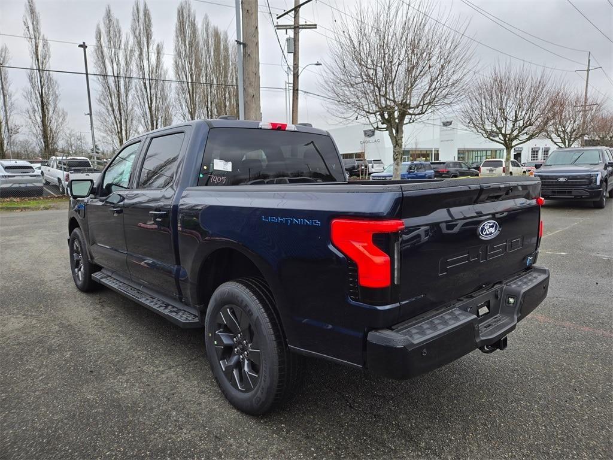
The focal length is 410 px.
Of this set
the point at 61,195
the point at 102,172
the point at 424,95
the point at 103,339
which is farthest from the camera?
the point at 61,195

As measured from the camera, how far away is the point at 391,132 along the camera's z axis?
16625 mm

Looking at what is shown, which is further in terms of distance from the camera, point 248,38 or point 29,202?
point 29,202

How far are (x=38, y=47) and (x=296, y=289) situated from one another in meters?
33.0

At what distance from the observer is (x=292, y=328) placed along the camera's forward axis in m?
2.20

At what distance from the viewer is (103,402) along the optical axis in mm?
2674

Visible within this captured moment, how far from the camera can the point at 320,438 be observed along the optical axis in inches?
90.3

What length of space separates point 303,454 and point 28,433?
1.61 metres

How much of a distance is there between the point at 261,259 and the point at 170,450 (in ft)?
3.73

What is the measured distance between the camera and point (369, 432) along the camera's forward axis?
234cm

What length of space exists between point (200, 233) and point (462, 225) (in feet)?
5.51

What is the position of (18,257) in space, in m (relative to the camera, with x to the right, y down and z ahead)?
(-5.14, 0.49, 7.30)

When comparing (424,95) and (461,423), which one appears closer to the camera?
(461,423)

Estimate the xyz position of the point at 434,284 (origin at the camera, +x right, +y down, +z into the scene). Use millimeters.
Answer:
(669, 282, 2131)

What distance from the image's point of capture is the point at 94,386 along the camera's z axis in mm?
2883

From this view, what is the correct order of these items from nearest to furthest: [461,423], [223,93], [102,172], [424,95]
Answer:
1. [461,423]
2. [102,172]
3. [424,95]
4. [223,93]

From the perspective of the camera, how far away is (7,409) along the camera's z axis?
2.63m

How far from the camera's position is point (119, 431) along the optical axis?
7.81 ft

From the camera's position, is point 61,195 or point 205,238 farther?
point 61,195

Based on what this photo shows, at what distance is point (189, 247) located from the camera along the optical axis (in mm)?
2932

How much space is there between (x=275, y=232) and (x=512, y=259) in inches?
63.3

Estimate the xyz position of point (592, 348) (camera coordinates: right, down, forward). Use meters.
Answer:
(2.37, 0.98, 3.39)

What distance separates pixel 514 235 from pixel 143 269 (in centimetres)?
295
